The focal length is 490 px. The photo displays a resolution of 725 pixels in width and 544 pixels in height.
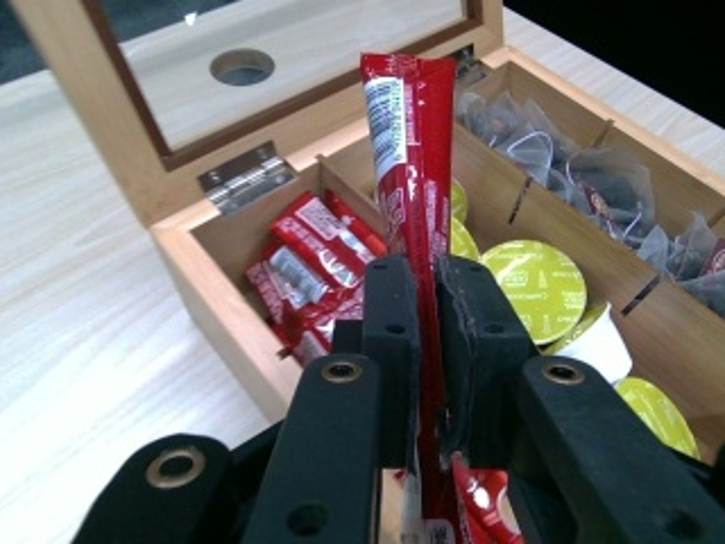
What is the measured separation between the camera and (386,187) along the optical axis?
0.114 meters

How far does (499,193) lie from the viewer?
0.811ft

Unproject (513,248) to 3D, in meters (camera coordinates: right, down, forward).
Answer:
(0.074, -0.012, 0.239)

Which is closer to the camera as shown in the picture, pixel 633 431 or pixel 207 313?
pixel 633 431

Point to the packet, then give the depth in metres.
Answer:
[411, 137], 0.112 metres

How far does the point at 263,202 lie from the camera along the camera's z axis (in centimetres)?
22.0

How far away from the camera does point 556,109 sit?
272mm

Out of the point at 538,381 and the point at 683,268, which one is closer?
the point at 538,381

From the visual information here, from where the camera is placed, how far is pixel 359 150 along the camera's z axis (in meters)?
0.241

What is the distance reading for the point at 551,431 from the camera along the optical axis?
0.201 ft

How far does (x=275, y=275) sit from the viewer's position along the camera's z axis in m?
0.232

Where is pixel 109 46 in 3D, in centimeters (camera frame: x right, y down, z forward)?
(-8.8, -7.9, 17.3)

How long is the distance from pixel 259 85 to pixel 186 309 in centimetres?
11.6

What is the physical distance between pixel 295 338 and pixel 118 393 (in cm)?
11.7

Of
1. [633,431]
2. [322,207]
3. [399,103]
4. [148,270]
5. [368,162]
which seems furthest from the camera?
[148,270]

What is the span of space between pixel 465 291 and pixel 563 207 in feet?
0.499

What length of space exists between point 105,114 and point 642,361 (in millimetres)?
251

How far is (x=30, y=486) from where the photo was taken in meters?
0.215
